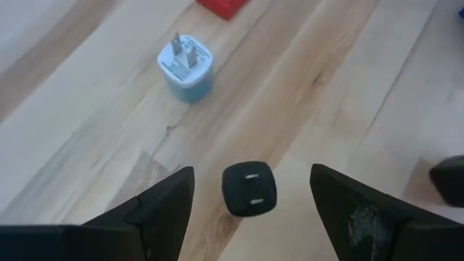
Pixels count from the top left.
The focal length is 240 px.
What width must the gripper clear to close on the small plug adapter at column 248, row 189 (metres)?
0.030

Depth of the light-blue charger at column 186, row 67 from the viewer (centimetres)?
14.5

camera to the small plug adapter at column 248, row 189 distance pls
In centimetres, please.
12.6

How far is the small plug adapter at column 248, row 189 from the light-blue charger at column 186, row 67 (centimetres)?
8.2

